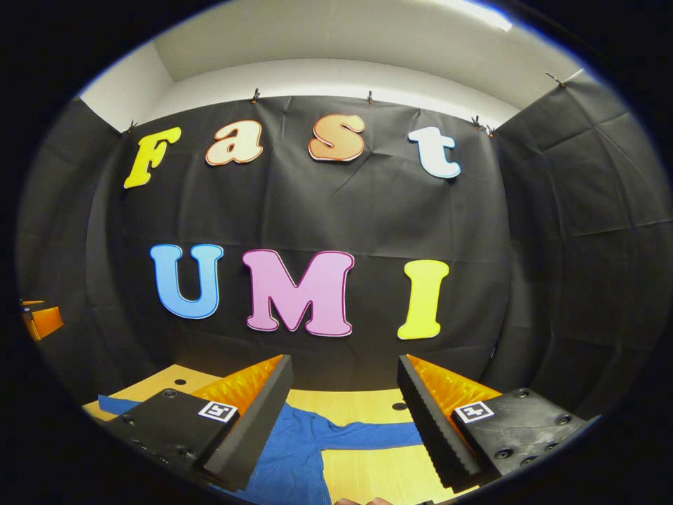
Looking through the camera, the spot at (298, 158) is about 679 millimeters away.
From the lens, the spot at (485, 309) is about 709 millimeters away.
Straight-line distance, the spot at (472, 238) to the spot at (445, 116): 648 millimeters.
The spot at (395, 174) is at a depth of 706 millimeters.
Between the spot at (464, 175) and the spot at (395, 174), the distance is 306 millimeters.
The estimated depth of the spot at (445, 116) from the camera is 745 millimeters.
